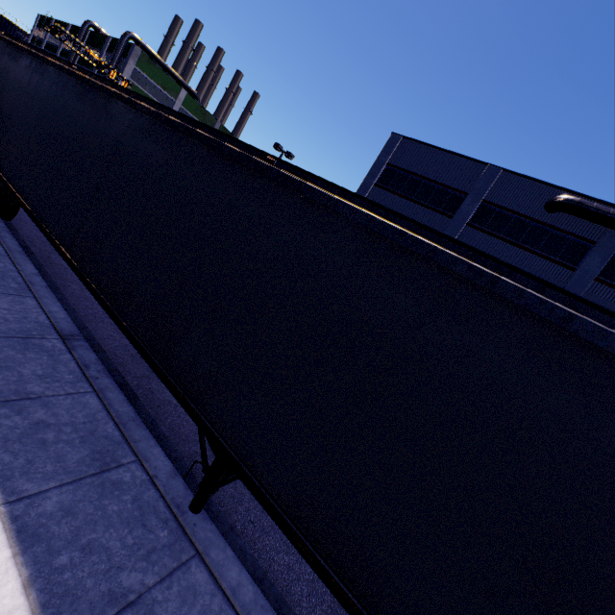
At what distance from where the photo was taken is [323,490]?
2.60m

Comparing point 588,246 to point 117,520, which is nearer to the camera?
point 117,520

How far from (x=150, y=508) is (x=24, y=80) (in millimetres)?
9230

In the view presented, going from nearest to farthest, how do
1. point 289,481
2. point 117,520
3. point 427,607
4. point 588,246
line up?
point 427,607, point 289,481, point 117,520, point 588,246

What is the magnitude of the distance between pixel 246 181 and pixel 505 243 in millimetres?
22351

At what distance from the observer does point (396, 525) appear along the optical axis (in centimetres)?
231

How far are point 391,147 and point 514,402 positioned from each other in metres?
27.2

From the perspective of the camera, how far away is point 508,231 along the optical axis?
20750mm

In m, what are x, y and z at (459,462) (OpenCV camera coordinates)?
(1.08, 1.10, 2.18)

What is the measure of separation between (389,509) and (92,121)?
693 centimetres

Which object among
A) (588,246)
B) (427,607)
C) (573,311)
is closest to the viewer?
(573,311)

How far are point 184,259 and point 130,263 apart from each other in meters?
1.06

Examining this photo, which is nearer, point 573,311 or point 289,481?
point 573,311

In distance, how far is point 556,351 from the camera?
201 centimetres

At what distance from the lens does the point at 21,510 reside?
8.60 ft

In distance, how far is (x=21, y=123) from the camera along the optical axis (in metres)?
6.58

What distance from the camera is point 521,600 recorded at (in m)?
1.94

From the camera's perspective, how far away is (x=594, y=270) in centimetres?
1820

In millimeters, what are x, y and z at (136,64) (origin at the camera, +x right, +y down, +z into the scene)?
(-24545, -34916, 44250)

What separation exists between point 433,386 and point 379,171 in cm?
2616

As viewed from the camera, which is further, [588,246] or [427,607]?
[588,246]

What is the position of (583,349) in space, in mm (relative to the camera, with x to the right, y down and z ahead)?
(1752, 265, 1950)

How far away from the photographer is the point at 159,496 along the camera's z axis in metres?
3.40
